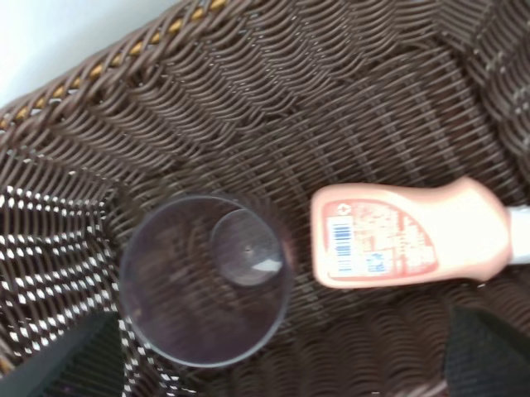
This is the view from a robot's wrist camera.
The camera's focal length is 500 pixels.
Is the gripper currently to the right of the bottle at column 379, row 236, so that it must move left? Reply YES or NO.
NO
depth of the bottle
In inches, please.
9.9 inches
